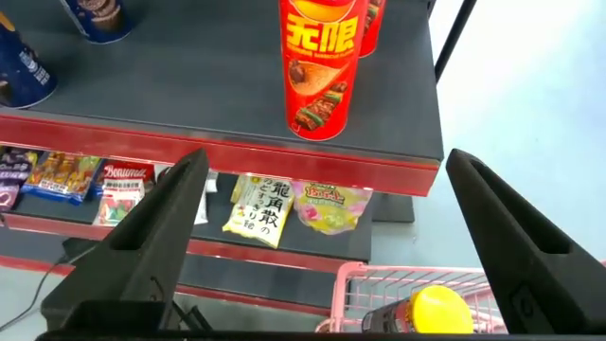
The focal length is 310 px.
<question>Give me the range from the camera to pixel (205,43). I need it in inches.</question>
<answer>16</answer>
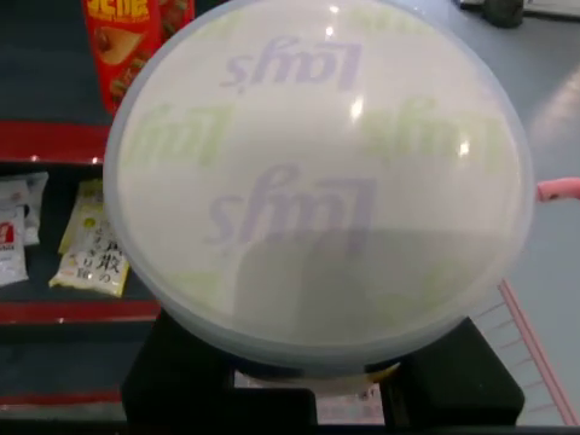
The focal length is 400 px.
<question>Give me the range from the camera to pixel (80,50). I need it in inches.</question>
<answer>19</answer>
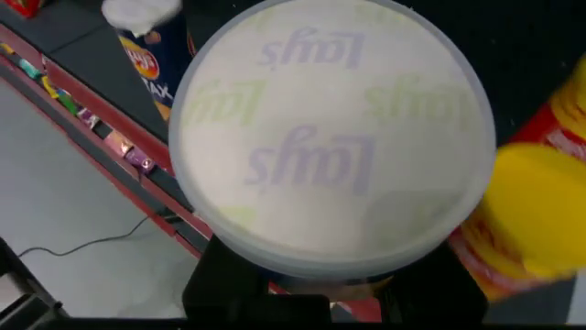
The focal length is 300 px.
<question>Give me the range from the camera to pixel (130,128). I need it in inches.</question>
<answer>19</answer>
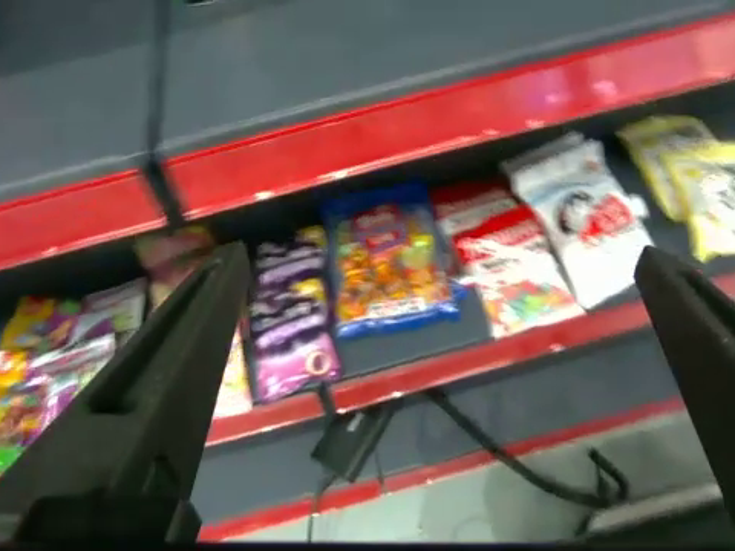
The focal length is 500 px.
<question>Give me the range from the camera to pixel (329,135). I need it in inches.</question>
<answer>13</answer>
